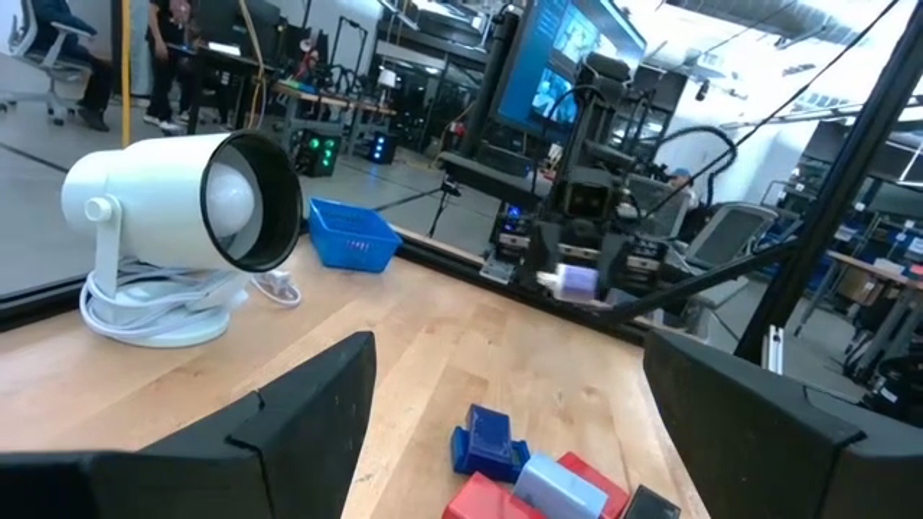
> How far is the blue block at (488, 454) from the end of the gripper fingers?
(A) 43.5 cm (B) 25.5 cm (C) 14.9 cm (D) 8.8 cm
(B) 25.5 cm
